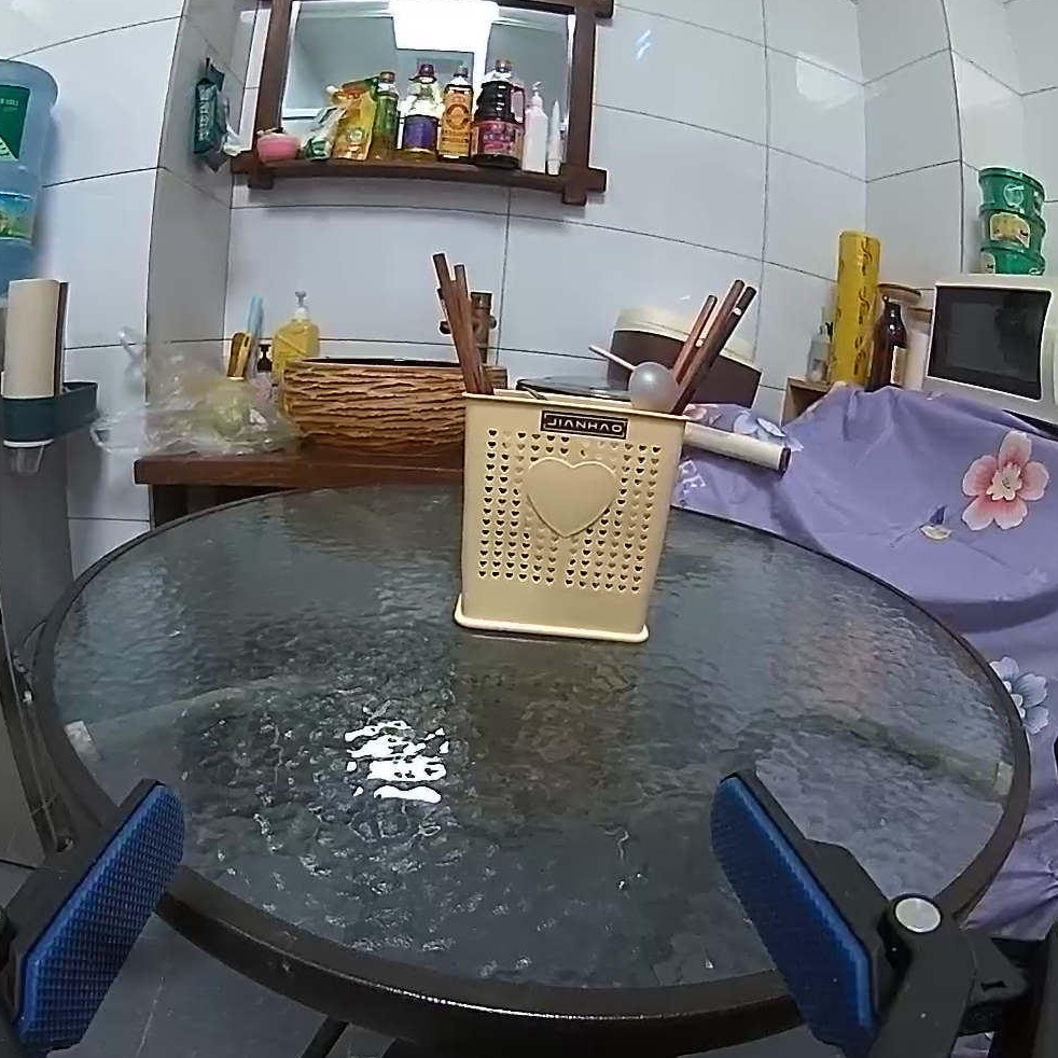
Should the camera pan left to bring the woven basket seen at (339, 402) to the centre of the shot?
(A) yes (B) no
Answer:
A
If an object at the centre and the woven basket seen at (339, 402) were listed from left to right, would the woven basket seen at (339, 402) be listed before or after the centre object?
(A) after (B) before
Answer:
B
